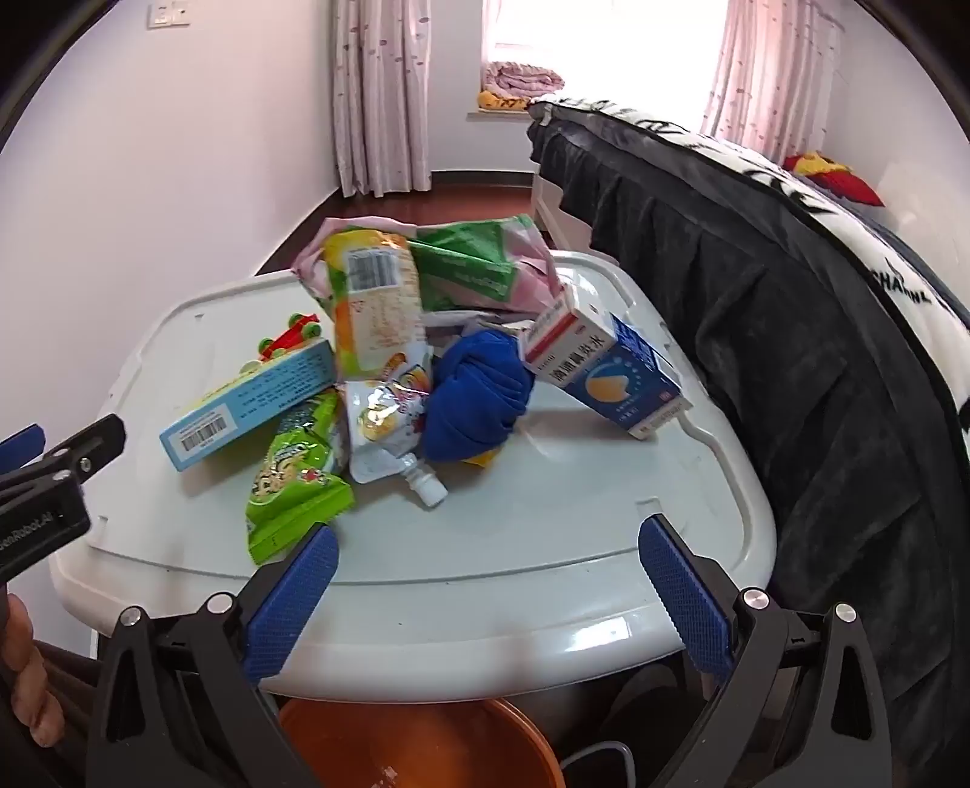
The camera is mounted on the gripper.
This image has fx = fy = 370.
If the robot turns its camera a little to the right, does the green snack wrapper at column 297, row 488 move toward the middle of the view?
no
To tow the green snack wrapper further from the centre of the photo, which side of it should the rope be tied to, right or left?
left
